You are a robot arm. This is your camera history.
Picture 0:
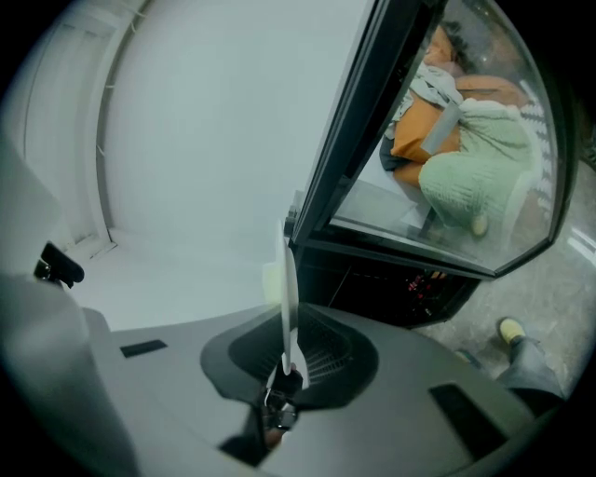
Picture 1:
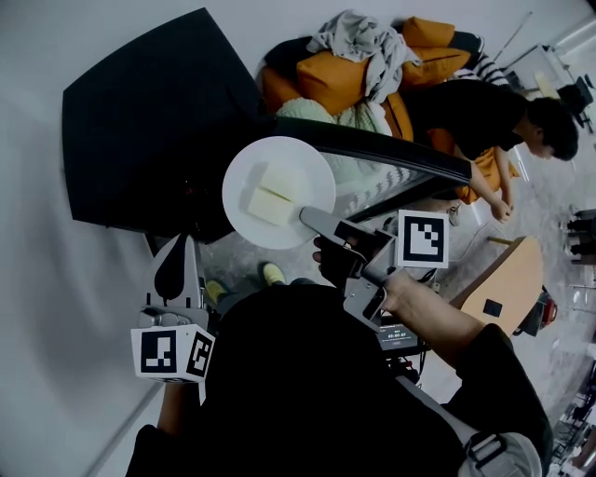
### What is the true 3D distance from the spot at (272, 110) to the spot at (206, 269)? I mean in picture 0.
107.2 centimetres

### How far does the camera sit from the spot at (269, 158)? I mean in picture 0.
62.3 centimetres

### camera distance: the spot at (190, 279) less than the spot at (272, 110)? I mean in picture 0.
nope

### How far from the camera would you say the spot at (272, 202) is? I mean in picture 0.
71.6 centimetres

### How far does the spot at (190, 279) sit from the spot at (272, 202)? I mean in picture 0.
82.5 centimetres

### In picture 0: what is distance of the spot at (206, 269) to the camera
91.0 centimetres

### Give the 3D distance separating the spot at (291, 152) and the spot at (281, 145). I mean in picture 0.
5.7 centimetres

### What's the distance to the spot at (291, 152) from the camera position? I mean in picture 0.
61.1 centimetres

